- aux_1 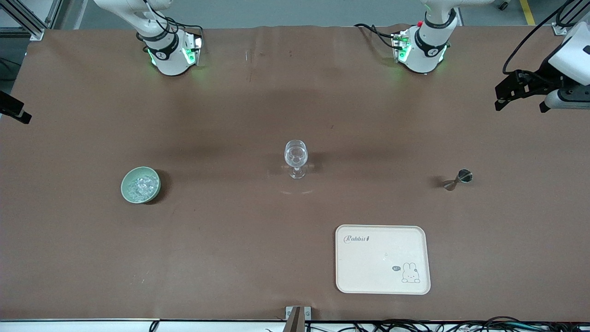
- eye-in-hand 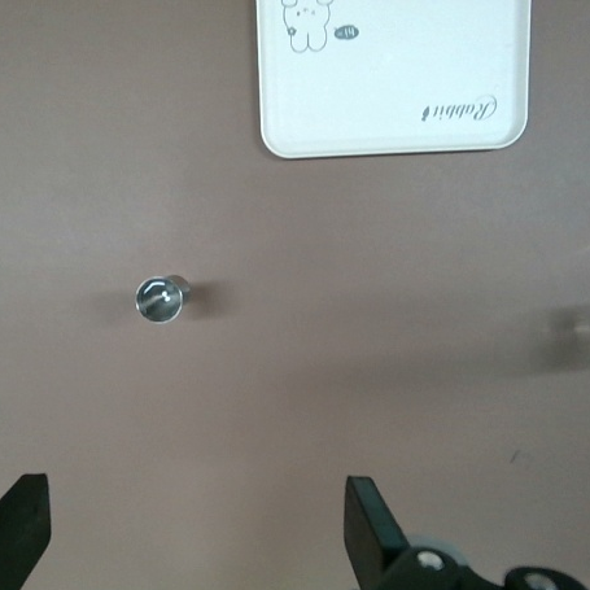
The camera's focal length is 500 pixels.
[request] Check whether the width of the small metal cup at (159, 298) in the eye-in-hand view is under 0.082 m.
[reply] Yes.
